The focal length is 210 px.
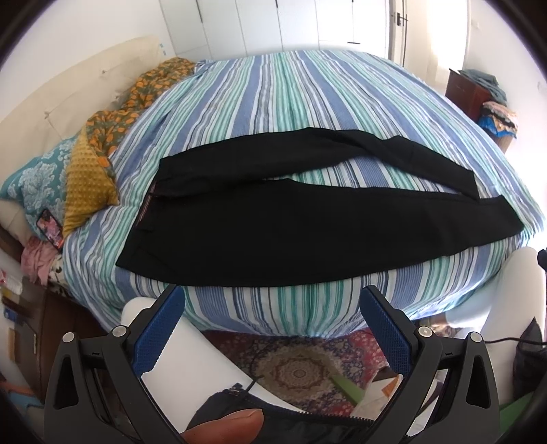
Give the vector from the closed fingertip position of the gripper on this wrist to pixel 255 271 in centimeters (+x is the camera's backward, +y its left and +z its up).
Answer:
(-17.6, 2.2, -3.1)

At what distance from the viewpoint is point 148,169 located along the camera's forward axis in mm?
528

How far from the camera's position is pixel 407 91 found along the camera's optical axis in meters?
0.658

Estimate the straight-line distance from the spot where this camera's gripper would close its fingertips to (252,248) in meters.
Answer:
0.202

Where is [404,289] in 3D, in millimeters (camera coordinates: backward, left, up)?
(-268, -206, -97)

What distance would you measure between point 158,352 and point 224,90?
3.267ft

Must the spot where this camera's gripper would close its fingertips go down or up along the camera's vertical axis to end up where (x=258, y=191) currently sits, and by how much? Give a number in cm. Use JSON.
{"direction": "up", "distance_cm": 10.2}

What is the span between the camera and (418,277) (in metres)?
0.262

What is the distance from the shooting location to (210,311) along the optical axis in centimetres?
31.9

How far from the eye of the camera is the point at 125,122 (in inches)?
24.26

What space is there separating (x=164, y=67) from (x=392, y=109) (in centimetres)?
132.7

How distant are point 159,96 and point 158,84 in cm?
15.3

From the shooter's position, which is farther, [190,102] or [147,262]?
[190,102]

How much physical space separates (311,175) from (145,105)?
954 mm

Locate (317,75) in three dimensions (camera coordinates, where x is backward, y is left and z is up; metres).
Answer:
(-0.792, -0.221, 0.710)

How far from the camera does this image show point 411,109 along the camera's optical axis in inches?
21.59

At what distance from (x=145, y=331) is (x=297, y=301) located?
250 millimetres

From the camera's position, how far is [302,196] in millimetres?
378

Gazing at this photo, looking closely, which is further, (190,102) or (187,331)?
(190,102)

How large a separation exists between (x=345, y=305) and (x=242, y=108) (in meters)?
0.672

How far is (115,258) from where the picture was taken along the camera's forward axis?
13.93 inches

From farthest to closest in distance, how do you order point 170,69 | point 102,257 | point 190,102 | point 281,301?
point 170,69 → point 190,102 → point 102,257 → point 281,301

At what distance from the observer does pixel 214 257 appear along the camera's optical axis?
329 millimetres

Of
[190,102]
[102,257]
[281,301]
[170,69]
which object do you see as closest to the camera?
[281,301]

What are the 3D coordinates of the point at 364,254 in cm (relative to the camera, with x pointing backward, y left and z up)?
(-29.0, -13.9, -4.2)

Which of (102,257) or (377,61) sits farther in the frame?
(377,61)

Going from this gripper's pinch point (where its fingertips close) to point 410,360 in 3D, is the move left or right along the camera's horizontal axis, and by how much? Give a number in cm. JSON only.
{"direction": "right", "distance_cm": 5.2}
